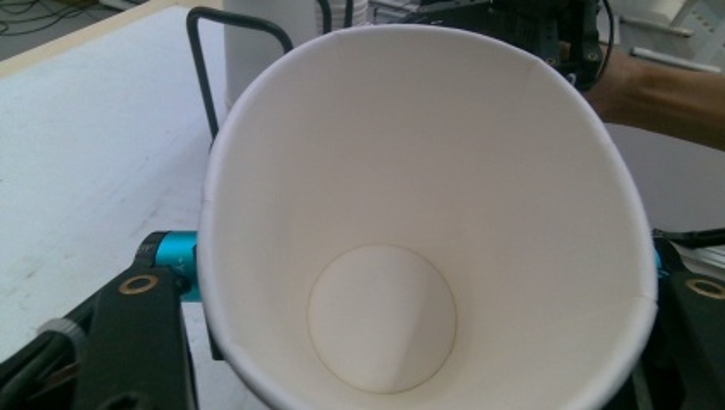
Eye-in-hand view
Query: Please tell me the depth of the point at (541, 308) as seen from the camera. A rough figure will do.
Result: 8 cm.
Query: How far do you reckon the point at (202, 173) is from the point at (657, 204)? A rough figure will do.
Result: 160 cm.
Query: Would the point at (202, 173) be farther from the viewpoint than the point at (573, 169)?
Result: Yes.
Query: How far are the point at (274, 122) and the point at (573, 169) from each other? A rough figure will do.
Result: 7 cm.
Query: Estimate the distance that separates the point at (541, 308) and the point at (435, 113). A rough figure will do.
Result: 5 cm.
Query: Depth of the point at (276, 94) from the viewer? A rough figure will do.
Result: 8 cm.
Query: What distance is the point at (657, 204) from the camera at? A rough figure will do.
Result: 135 cm.
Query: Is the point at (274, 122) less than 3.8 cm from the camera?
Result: No.
